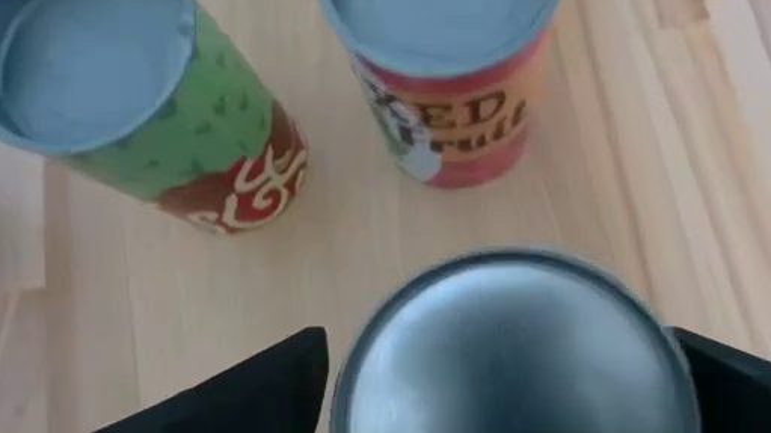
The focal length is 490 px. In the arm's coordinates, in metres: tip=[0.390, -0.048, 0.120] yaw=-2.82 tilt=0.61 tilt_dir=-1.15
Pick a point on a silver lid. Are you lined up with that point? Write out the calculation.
Silver lid: at (513, 386)
Going straight down, the gripper lands at: (501, 343)
Gap right in the image ≈ 0.001 m
Gap up in the image ≈ -0.009 m
Image right, in the arm's axes = (cos(yaw), sin(yaw)) = (cos(-2.82), sin(-2.82)) = (-0.949, -0.316)
Image up, in the arm's axes = (-sin(yaw), cos(yaw)) = (0.316, -0.949)
Move = gap right × image right + gap up × image up = 0.001 × (-0.949, -0.316) + (-0.009) × (0.316, -0.949) = (-0.004, 0.008) m
Goal = tip + move = (0.390, -0.048) + (-0.004, 0.008) = (0.386, -0.040) m
Distance to move = √((-0.004)² + 0.008²) = 0.009 m
Lined up (within 0.02 m)? 0.009 < 0.02, so yes
